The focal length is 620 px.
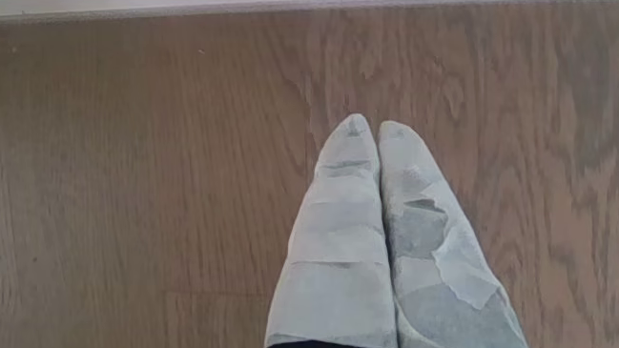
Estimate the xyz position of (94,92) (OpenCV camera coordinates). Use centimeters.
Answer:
(-17.5, -6.7, 50.1)

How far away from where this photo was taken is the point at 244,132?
47.9cm

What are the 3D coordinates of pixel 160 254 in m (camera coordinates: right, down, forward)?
(-0.124, 0.067, 0.512)

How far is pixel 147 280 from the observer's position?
20.43 inches

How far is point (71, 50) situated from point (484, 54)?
32.6 cm

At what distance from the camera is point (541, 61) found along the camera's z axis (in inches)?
16.69

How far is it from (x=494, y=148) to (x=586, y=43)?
0.09 m

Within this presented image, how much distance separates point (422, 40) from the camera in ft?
1.44

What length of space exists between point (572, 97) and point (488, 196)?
3.55 inches

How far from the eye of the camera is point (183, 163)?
19.45 inches

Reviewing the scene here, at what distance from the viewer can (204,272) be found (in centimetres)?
50.6

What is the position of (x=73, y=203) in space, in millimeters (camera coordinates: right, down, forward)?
(-200, 25, 522)

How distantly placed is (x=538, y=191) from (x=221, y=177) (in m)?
0.24

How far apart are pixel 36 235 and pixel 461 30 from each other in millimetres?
392

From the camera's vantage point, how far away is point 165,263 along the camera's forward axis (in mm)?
512

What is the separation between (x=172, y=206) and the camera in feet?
1.65

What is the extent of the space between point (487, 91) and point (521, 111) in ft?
0.09

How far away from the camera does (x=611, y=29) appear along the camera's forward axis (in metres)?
0.41
